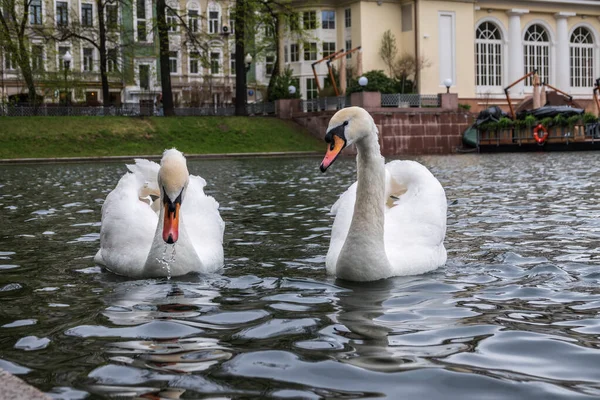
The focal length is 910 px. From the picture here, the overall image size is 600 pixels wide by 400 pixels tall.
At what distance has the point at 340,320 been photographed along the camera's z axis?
5.26 m

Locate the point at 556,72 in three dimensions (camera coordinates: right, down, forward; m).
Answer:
(18.57, -9.23, 65.81)

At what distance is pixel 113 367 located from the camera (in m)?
4.21

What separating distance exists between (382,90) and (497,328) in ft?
138

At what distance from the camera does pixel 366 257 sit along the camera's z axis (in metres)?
6.36

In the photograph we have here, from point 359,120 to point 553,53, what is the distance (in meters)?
63.3

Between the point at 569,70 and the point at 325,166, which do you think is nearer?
the point at 325,166

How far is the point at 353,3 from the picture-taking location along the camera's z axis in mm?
59562

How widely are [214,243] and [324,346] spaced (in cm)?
295

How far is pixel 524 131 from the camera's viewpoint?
41750 mm

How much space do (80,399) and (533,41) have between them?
215ft

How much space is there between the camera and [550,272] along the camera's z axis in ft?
22.4

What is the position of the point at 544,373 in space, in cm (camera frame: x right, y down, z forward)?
(109, 77, 405)

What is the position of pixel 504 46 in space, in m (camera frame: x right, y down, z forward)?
(14.37, -10.79, 63.88)

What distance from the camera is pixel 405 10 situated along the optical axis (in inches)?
2384

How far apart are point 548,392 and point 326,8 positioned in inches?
2330

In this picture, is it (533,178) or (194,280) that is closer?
(194,280)

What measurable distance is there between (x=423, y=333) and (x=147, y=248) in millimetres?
2940

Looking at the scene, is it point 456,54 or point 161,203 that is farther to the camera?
point 456,54

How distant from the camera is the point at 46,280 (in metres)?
6.92

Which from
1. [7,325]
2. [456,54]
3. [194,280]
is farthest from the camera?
[456,54]

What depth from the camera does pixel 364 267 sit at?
6371 mm

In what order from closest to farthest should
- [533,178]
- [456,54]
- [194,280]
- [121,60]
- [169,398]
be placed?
[169,398] → [194,280] → [533,178] → [121,60] → [456,54]
